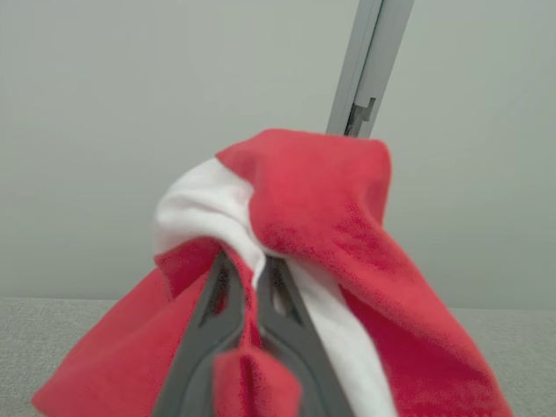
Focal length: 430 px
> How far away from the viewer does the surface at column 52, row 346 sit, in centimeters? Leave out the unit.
32.7
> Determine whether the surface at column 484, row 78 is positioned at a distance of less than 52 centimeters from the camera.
No.
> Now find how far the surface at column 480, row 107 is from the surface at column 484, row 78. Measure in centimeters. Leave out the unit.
4.4
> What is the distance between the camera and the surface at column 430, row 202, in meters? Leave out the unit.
0.746
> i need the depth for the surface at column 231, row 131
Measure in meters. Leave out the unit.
0.628
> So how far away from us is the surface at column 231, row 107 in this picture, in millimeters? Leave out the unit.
610
